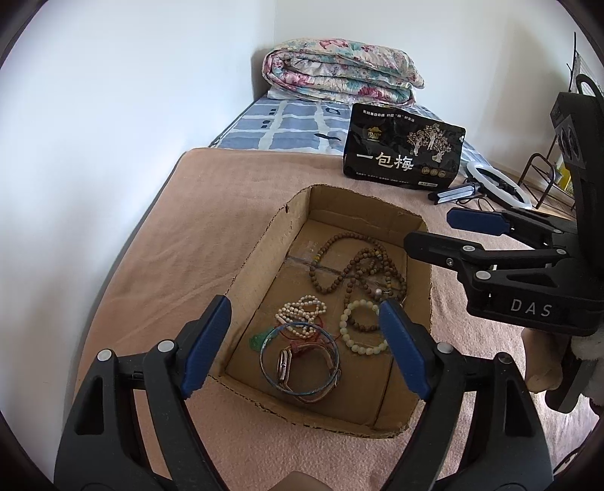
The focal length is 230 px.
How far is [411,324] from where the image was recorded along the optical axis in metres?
0.09

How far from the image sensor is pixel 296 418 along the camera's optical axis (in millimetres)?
129

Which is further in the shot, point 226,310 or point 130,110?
point 130,110

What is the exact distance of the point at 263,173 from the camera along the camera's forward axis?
0.42 metres

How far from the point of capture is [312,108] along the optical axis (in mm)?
815

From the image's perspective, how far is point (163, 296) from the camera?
0.24 m

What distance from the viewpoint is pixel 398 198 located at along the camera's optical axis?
1.330 ft

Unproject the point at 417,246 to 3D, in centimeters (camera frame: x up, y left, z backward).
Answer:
(-0.5, -7.2, -13.4)

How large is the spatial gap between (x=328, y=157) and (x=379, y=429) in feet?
1.58

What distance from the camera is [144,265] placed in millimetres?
264

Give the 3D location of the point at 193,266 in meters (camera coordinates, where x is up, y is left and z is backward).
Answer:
(-0.037, 0.139, -0.272)

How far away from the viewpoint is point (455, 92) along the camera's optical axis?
1135mm

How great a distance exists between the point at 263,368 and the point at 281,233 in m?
0.15

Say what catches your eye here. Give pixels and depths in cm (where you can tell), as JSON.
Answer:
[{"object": "shallow cardboard box", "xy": [261, 246], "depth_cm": 23.2}, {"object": "black snack bag", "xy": [404, 155], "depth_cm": 38.6}, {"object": "folded floral quilt", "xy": [340, 76], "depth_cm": 83.5}, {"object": "red-strapped watch", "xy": [287, 365], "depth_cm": 17.6}, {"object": "small pearl bracelet", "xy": [302, 306]}, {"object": "green pendant", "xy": [257, 340], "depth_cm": 21.1}]

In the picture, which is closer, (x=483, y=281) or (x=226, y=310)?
(x=483, y=281)

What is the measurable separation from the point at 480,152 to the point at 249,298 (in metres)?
2.09

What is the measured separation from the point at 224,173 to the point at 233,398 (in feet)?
1.24

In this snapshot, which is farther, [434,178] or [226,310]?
[434,178]
